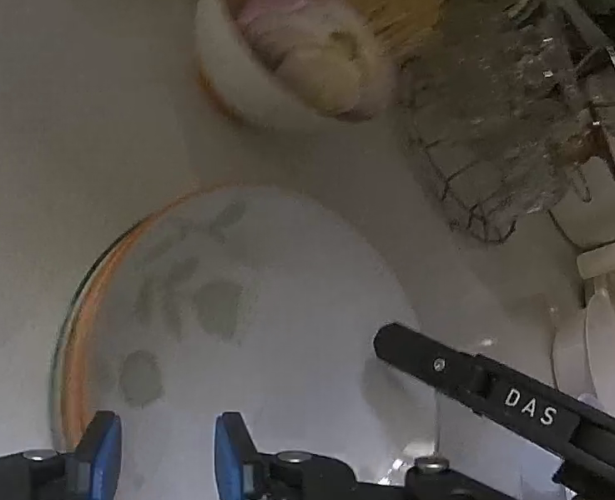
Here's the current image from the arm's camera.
(1) Now determine: point column 425, row 218 or point column 260, row 206, which is farther from the camera?
Solution: point column 425, row 218
(2) Work out whether point column 440, row 472 or point column 93, row 202 is the more distant one.
Solution: point column 93, row 202
(3) what depth is point column 415, row 204 at
Use cm.
Solution: 44.4
(4) What depth would a depth sensor at the camera report for point column 441, row 141, in cm?
Solution: 46.1
(5) Check whether the distance from the camera to point column 607, row 477 is below 12 cm. Reply YES or NO.
Solution: NO
